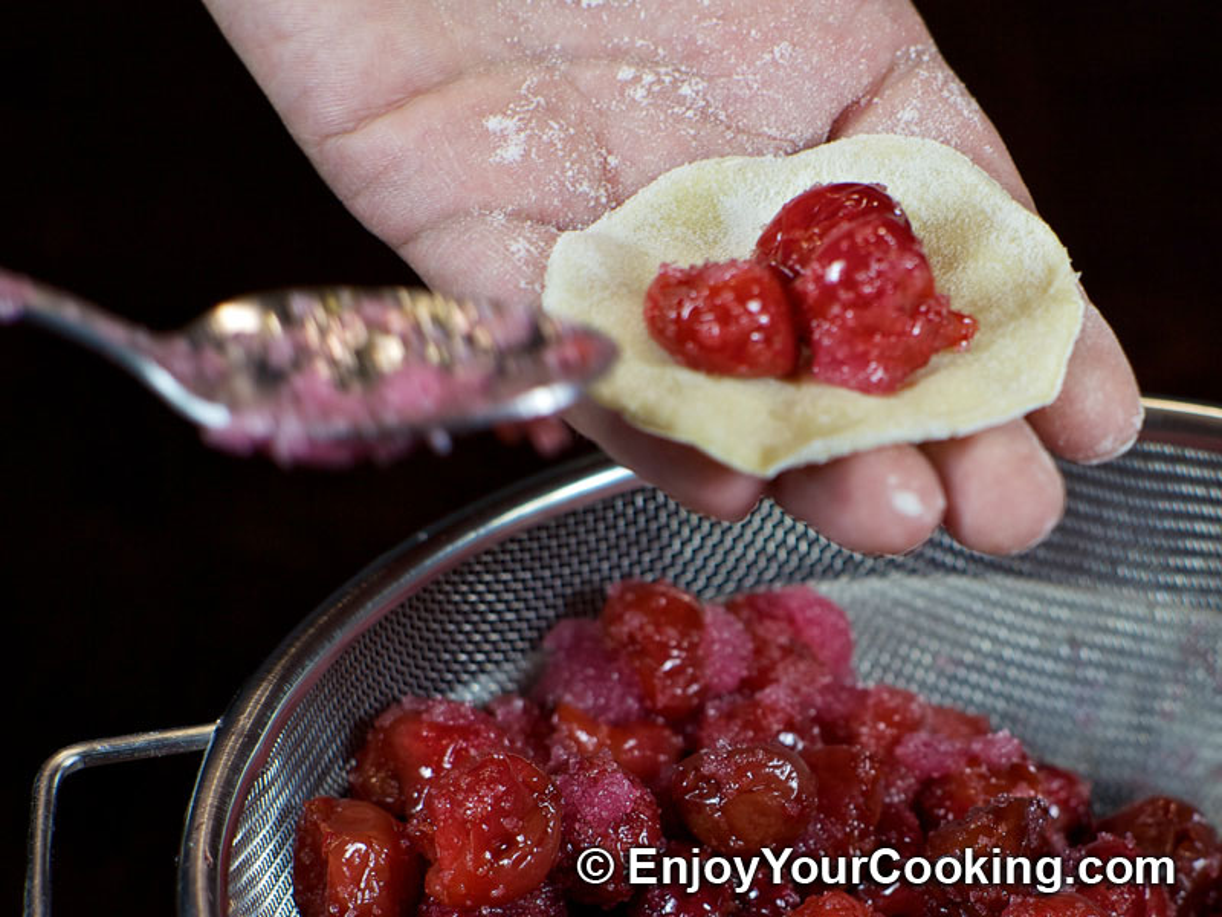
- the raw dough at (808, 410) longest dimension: 3 in
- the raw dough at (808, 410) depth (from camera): 10 in
